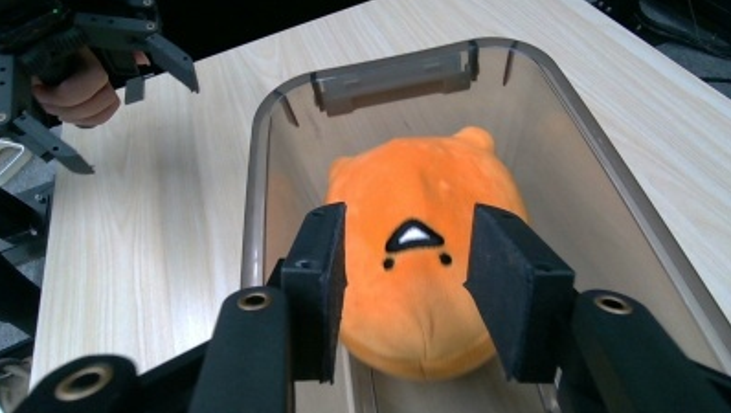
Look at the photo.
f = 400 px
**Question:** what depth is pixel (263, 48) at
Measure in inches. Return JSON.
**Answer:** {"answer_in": 19.1}

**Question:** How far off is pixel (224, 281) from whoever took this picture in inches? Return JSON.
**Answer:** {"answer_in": 12.3}

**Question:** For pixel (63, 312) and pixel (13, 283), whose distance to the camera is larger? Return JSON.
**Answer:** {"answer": "pixel (13, 283)"}

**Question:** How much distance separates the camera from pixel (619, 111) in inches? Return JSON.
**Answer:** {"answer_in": 13.9}

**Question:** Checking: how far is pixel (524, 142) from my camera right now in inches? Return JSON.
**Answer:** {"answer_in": 9.5}

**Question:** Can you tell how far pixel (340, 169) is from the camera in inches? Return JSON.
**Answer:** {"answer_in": 9.8}

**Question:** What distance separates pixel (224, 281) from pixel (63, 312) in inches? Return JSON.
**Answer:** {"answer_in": 5.3}

